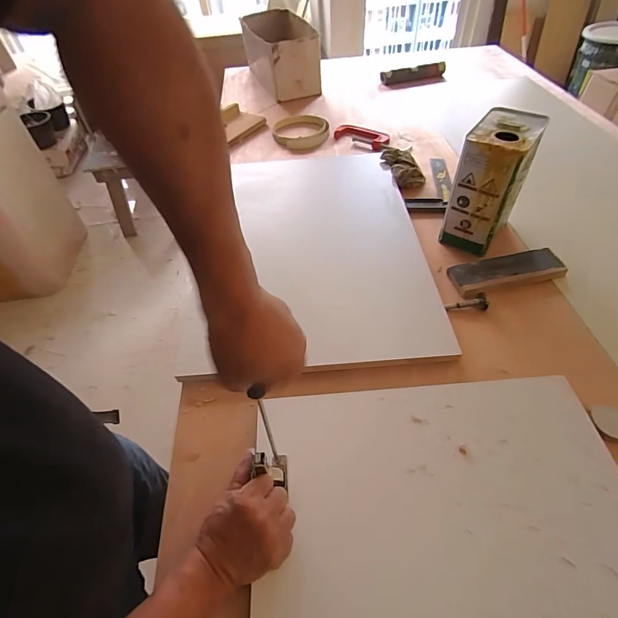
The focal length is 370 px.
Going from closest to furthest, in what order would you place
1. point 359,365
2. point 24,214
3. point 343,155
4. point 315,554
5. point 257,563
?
point 257,563 → point 315,554 → point 359,365 → point 343,155 → point 24,214

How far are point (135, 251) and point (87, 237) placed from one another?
0.27m

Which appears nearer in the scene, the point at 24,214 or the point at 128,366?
the point at 128,366

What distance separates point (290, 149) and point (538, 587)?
1130 millimetres

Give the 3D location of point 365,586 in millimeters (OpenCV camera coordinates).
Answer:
(66, 325, 431)

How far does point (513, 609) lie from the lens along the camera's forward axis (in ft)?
1.30

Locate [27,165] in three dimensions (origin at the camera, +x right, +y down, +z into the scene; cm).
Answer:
(-160.2, -81.8, 210.0)

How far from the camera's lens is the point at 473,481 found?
47.9 centimetres

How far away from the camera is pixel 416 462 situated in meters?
0.50

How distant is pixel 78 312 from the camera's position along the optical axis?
1890 millimetres

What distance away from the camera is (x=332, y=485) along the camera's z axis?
50.8 cm

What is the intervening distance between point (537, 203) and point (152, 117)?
133.3 cm

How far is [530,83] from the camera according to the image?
1.32 metres

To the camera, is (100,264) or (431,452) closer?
(431,452)

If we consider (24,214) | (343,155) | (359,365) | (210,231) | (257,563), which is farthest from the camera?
(24,214)

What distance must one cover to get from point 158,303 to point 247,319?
5.589 ft

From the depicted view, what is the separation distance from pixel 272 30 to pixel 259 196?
3.613 ft

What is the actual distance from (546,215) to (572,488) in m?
1.01

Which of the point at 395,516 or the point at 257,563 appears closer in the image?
the point at 257,563

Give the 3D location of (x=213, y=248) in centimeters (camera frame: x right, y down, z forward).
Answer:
(-6.8, -4.4, 26.3)

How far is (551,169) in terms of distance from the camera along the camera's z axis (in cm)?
120.1

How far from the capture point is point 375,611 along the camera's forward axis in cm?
41.3

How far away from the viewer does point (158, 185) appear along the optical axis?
0.26 m
